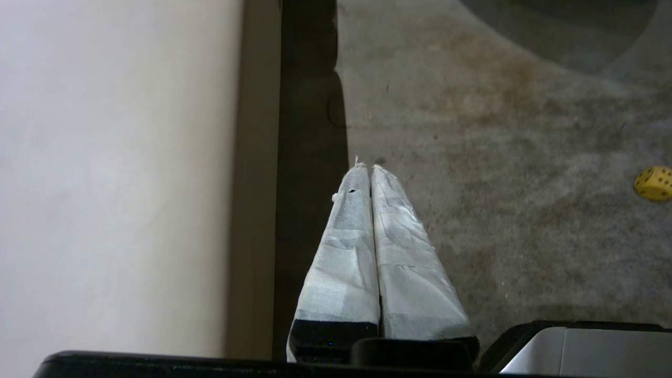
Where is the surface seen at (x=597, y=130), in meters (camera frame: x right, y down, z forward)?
(0.577, -0.144, 0.747)

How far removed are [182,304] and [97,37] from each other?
0.268 metres

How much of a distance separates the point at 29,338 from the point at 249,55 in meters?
0.311

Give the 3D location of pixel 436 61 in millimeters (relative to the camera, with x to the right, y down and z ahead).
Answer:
(242, -329, 827)

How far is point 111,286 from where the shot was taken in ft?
0.793

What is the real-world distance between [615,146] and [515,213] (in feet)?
0.929

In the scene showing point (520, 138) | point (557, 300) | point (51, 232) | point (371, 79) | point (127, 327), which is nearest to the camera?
point (127, 327)

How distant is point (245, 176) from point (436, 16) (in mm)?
785

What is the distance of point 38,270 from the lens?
0.245m

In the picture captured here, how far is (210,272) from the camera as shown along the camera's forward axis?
25.5 centimetres

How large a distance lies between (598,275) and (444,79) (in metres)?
0.520

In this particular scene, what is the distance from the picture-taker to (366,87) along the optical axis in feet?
2.653

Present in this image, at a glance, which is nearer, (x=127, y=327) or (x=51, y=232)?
(x=127, y=327)

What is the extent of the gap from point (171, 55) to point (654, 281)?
0.869 m

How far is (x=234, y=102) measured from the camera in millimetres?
316

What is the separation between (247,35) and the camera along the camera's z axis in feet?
1.198

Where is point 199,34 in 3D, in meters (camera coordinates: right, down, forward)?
(-0.132, -0.154, 0.323)

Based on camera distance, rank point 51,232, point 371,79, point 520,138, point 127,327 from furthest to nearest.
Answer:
point 371,79, point 520,138, point 51,232, point 127,327

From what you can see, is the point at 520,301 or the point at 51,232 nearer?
the point at 51,232

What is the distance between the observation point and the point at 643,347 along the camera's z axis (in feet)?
1.269

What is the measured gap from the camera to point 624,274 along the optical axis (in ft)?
2.112

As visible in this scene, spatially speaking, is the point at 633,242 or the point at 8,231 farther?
the point at 633,242

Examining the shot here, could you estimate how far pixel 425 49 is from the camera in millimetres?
840
